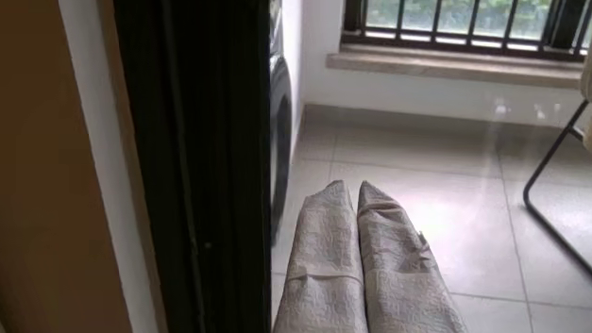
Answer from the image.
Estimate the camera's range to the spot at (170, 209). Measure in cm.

The camera is 63.3 centimeters from the spot at (170, 209).

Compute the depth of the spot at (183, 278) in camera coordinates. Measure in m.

0.690 meters from the camera.

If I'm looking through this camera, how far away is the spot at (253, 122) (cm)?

Close to 62.4 centimeters.

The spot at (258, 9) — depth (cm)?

55.8 centimeters from the camera.

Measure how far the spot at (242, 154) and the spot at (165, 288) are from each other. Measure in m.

Looks like 0.188 meters.

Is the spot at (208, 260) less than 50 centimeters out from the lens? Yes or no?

No.

